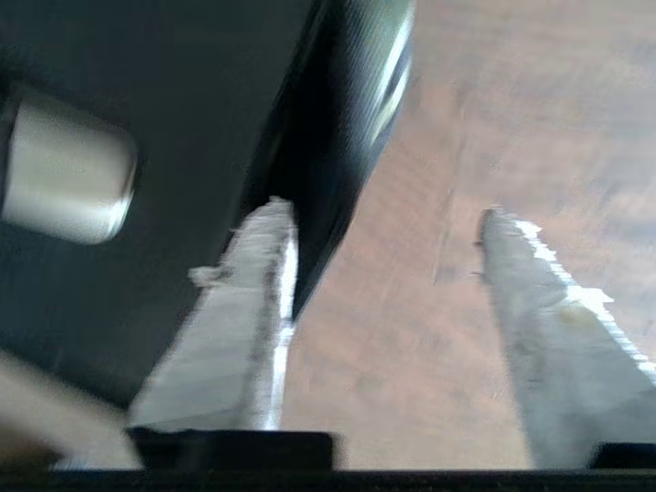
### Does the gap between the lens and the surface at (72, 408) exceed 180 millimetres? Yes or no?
Yes.

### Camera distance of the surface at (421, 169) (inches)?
The surface at (421, 169) sits about 10.2 inches away.

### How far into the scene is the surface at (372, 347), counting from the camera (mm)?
Maybe 318 millimetres.

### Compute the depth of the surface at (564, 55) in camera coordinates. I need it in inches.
8.7 inches from the camera.

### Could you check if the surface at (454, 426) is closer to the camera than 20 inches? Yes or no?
Yes.

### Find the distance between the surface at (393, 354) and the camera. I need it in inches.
12.5 inches.

